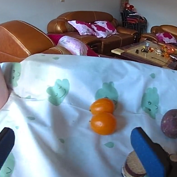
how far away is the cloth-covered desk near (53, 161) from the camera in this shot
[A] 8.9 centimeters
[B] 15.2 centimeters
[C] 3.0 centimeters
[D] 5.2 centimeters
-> B
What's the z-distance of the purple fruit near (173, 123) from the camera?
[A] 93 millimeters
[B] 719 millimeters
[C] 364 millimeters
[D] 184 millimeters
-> D
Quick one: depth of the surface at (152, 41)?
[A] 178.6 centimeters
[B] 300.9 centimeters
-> B
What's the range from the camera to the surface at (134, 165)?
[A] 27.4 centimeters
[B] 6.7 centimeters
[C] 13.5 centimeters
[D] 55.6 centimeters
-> C
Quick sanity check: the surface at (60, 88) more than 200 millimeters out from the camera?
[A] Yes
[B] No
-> A
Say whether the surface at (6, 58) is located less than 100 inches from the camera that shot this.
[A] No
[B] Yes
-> B
